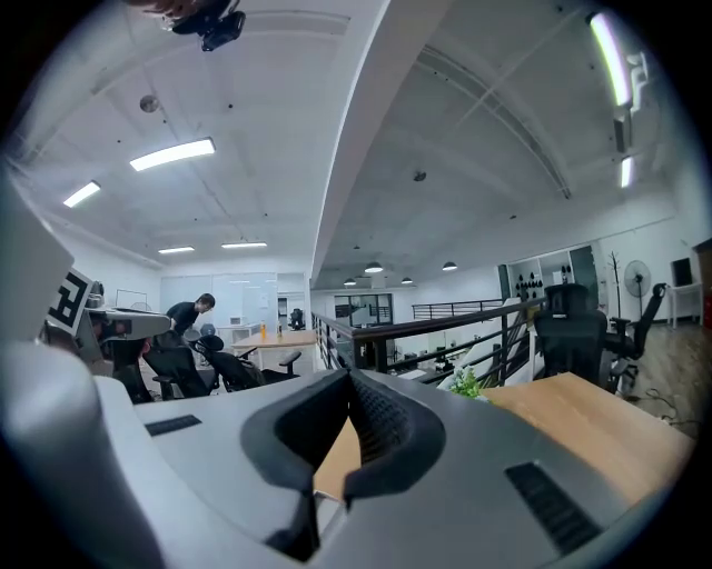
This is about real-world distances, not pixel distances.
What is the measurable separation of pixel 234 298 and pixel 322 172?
408.9 cm

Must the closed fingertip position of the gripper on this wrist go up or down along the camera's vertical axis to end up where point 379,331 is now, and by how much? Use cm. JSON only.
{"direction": "down", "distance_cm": 19.4}

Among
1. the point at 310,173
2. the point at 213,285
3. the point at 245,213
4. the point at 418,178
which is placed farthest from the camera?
the point at 213,285

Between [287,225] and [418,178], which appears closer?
[418,178]

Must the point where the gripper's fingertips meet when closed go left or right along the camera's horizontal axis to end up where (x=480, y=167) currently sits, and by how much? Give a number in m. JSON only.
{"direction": "right", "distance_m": 2.350}

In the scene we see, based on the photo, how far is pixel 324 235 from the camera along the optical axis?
2.231m

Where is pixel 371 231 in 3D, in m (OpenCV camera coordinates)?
(0.526, -1.625, 4.750)

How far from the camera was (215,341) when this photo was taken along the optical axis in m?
0.853

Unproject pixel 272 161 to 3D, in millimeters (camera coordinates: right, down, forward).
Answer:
(-1371, -2131, 2290)

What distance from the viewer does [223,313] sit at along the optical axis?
401.1cm

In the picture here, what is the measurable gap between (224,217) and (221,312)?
8.497 ft

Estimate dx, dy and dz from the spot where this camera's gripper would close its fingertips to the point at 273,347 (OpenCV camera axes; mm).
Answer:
(-881, 616, 1601)

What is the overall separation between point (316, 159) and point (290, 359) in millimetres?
2963

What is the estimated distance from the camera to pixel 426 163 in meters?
2.421

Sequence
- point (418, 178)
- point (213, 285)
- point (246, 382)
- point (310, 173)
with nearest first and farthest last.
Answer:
1. point (246, 382)
2. point (418, 178)
3. point (310, 173)
4. point (213, 285)

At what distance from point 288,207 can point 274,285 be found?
2.419 meters

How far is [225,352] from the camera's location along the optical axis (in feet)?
2.835

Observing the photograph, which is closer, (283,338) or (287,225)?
(283,338)

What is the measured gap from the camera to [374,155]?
2323mm

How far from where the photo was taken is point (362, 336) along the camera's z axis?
870 mm

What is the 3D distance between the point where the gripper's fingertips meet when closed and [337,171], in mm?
1386

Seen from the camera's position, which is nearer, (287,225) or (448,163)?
(448,163)

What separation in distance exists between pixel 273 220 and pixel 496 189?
5414 mm

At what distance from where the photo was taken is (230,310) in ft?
13.606

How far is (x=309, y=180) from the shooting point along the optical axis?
2.859m

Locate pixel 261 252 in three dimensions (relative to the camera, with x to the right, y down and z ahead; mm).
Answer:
(-2897, -1098, 4915)

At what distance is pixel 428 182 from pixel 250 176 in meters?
3.416
